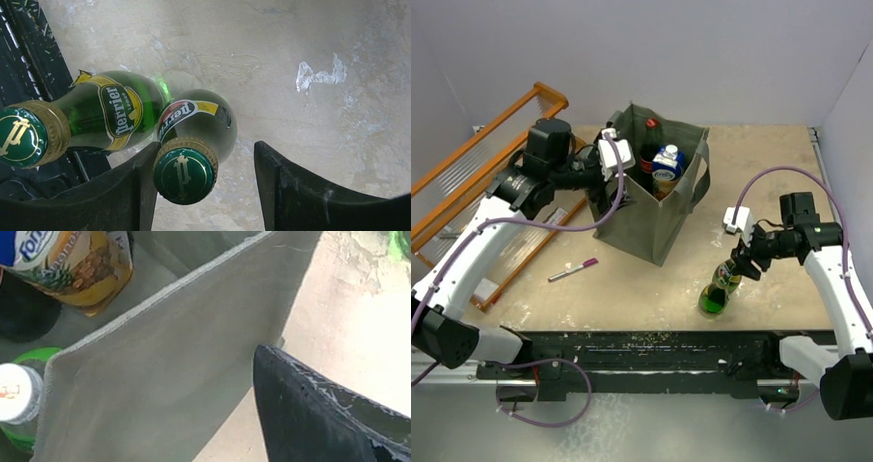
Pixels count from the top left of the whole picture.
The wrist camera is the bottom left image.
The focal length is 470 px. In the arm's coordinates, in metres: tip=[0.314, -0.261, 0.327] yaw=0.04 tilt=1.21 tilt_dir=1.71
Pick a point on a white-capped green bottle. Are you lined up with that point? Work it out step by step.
White-capped green bottle: pixel (15, 395)
Where the gripper would land if lowered vertically: (214, 420)
Gap right in the picture ≈ -0.082 m
Gap up in the picture ≈ 0.001 m
Picture right, in the arm's axes = (cos(yaw), sin(yaw)) = (cos(0.04), sin(0.04)) = (0.999, 0.040)
Picture up, in the arm's axes = (-sin(yaw), cos(yaw)) = (-0.040, 0.999)
Move = gap right * picture right + gap up * picture up = -0.082 * (0.999, 0.040) + 0.001 * (-0.040, 0.999) = (-0.082, -0.002) m
New position = tip + move = (0.314, -0.261) + (-0.082, -0.002) = (0.232, -0.263) m
Length of the move = sqrt((-0.082)^2 + (-0.002)^2) = 0.082 m
Lined up (within 0.02 m)? 0.082 >= 0.02, so no
